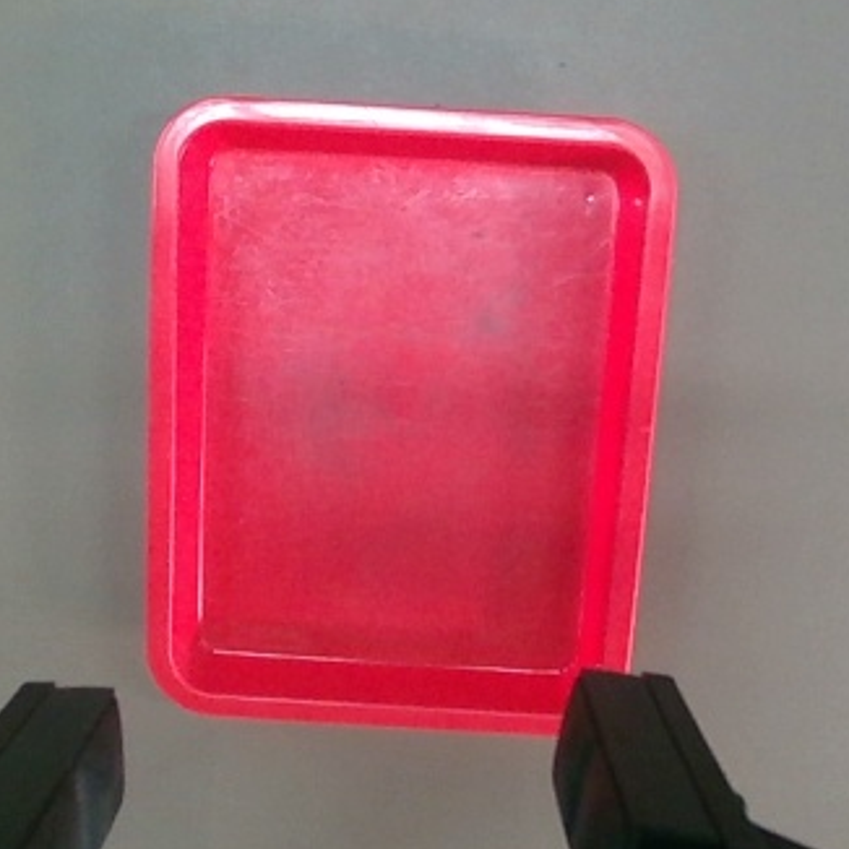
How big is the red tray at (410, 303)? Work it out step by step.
Physical size ≈ 33.2 cm
Edges: (383, 721), (418, 110)
Size in pixels = √((418 − 383)² + (721 − 110)²) = 612 px
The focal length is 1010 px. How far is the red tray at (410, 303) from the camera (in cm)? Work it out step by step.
Depth = focal length × physical size ÷ size in pixels = 1010 × 33.2 ÷ 612 = 54.8 cm
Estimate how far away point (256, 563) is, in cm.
57.4
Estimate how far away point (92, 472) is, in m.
0.57
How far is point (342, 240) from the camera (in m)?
0.55
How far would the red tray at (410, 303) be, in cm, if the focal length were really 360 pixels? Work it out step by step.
Depth = focal length × physical size ÷ size in pixels = 360 × 33.2 ÷ 612 = 19.5 cm
